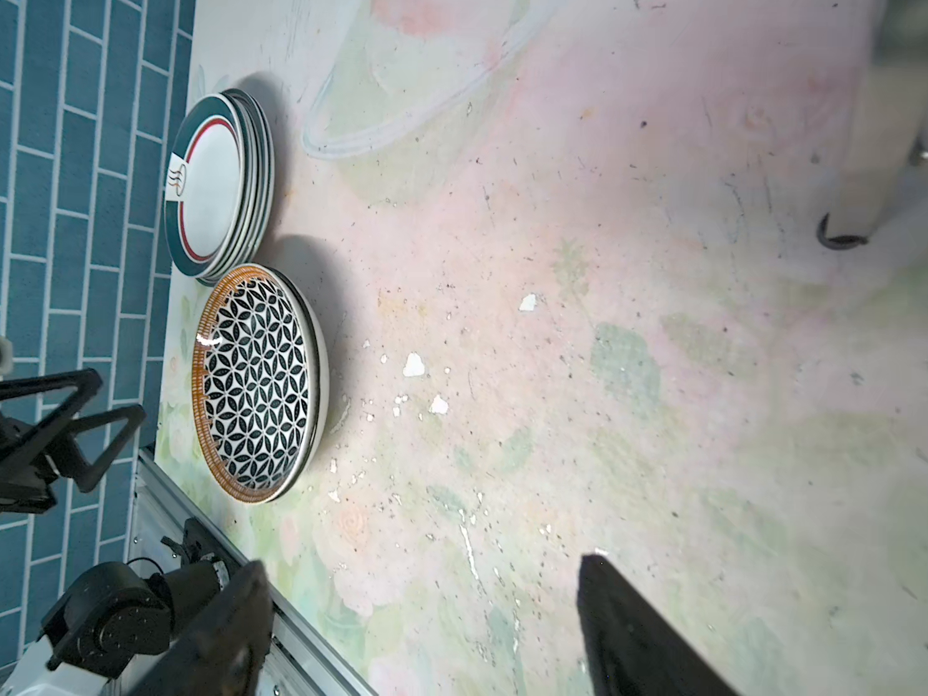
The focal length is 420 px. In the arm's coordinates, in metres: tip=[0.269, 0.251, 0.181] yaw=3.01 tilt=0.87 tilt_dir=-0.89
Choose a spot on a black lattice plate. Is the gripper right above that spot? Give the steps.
Black lattice plate: pixel (256, 381)
Spot straight below the gripper: (625, 460)
Offset right in the picture ≈ -0.342 m
Offset up in the picture ≈ 0.034 m
Picture right, in the arm's axes = (cos(yaw), sin(yaw)) = (cos(3.01), sin(3.01)) = (-0.991, 0.131)
Picture up, in the arm's axes = (-sin(yaw), cos(yaw)) = (-0.131, -0.991)
Move = offset right · picture right + offset up · picture up = -0.342 · (-0.991, 0.131) + 0.034 · (-0.131, -0.991) = (0.334, -0.078) m
Target = tip + move = (0.269, 0.251) + (0.334, -0.078) = (0.603, 0.173) m
Length of the move = √(0.334² + (-0.078)²) = 0.343 m
Lined up (within 0.02 m)? 0.343 ≥ 0.02, so no
